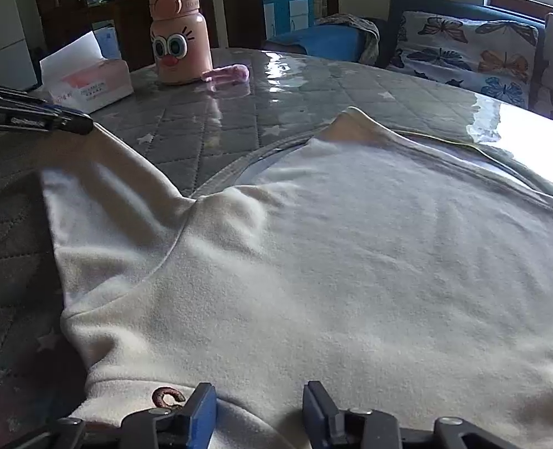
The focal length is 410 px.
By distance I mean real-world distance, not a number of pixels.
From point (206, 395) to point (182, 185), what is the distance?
230 mm

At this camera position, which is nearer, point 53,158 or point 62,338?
point 62,338

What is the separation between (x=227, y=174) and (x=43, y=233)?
6.05 inches

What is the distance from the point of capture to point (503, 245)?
0.799 feet

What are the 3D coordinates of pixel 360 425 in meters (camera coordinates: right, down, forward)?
(0.021, 0.047, 0.088)

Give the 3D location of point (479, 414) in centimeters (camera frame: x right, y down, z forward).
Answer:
(8.8, 7.7, 14.7)

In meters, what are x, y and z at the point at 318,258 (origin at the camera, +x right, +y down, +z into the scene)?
(0.025, 0.020, 0.240)

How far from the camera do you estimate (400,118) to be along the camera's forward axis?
0.415 metres

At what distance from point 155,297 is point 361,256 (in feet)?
0.392

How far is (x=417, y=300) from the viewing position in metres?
0.209

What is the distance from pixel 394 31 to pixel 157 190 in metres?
1.773

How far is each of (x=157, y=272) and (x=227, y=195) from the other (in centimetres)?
8.0

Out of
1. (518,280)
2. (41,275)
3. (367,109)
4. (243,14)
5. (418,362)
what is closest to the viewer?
(418,362)

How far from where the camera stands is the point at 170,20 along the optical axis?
512 mm

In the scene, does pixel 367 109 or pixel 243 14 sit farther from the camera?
pixel 243 14

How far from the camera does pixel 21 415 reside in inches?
6.22

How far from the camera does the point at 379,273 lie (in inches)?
8.98

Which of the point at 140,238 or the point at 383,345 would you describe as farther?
the point at 140,238

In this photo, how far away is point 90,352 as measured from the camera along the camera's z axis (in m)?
0.178

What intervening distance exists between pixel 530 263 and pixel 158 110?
42.6 cm

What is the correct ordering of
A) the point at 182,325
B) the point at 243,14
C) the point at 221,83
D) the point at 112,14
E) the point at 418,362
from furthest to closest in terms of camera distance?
the point at 243,14 → the point at 112,14 → the point at 221,83 → the point at 182,325 → the point at 418,362

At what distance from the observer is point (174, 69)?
0.547 metres

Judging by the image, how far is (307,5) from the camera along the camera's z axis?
3.347 metres
